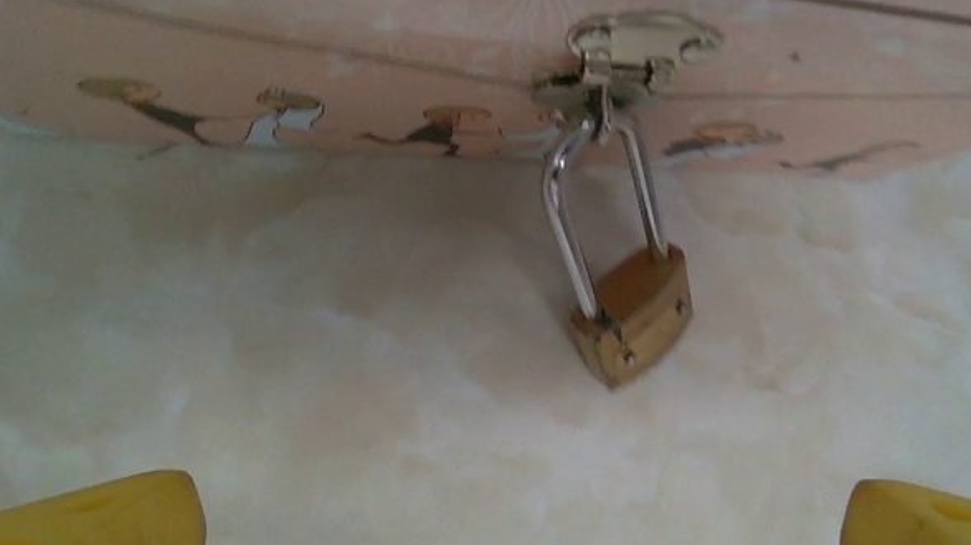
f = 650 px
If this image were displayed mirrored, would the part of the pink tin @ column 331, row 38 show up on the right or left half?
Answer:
Right.
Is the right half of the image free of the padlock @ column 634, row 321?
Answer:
No.
